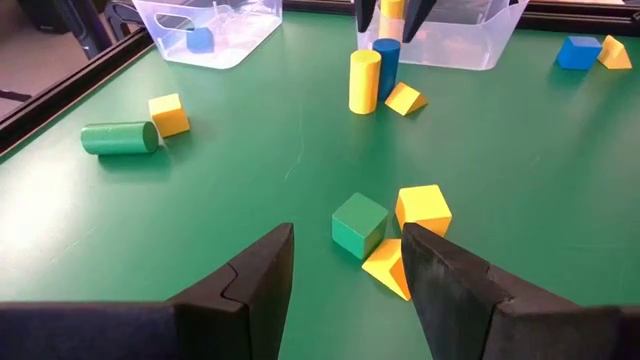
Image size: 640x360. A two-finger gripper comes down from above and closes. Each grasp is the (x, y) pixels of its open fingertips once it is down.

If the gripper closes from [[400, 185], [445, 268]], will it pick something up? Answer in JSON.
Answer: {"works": true}

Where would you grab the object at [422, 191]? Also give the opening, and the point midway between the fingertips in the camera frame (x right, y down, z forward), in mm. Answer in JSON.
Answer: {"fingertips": [[375, 200], [469, 247]], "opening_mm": 79, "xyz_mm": [75, 30, 250]}

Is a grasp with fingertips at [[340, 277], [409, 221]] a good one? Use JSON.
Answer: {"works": false, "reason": "blocked"}

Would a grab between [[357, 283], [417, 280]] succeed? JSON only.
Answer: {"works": true}

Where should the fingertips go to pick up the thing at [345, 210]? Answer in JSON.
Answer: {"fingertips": [[330, 223], [415, 271]]}

